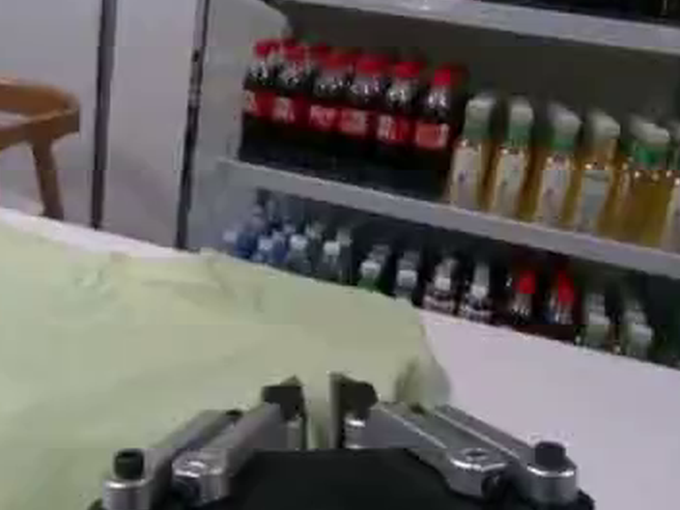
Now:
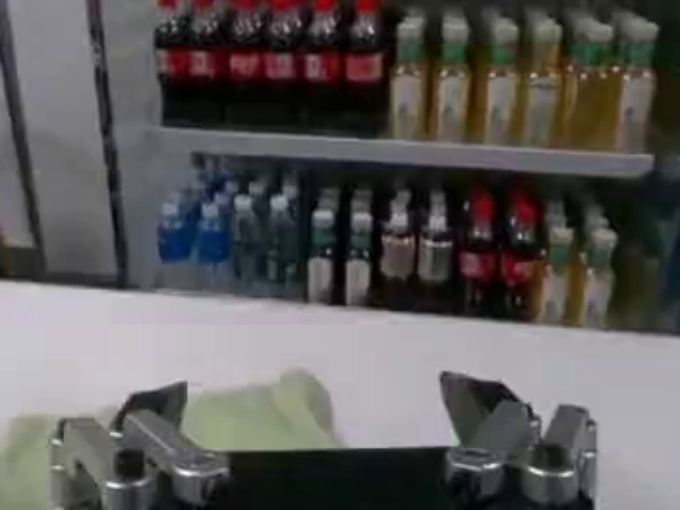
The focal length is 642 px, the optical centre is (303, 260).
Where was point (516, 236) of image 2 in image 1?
[554, 317]
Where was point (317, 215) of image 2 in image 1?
[366, 265]
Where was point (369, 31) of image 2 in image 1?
[441, 104]
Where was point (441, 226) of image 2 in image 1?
[482, 296]
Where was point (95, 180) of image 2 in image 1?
[159, 208]
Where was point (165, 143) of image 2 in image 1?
[235, 176]
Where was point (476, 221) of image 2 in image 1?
[516, 296]
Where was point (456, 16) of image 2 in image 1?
[523, 102]
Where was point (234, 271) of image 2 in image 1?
hidden
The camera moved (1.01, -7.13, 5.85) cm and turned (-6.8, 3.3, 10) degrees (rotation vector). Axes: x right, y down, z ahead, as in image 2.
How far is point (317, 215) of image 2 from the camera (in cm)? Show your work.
In image 1: (366, 265)
Lens distortion: small
Without the rotation = (366, 265) rotated by (6.8, -3.3, -10) degrees = (323, 181)
Parallax in y = 181 - 215 = -34 px
Pixels from centre = 181 - 260 = -79 px
Depth = (focal length * move down - pixels from centre * move ahead) / parallax = (642 * (-7.13) - (-79) * 5.85) / (-34) = (-4577.46 - (-462.15)) / (-34) = -4115.31 / (-34) = 121.0 cm
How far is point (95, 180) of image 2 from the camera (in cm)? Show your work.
In image 1: (159, 208)
Lens distortion: small
Without the rotation = (159, 208) rotated by (6.8, -3.3, -10) degrees = (103, 159)
Parallax in y = 159 - 180 = -21 px
Pixels from centre = 159 - 260 = -101 px
Depth = (focal length * move down - pixels from centre * move ahead) / parallax = (642 * (-7.13) - (-101) * 5.85) / (-21) = (-4577.46 - (-590.85)) / (-21) = -3986.61 / (-21) = 189.8 cm
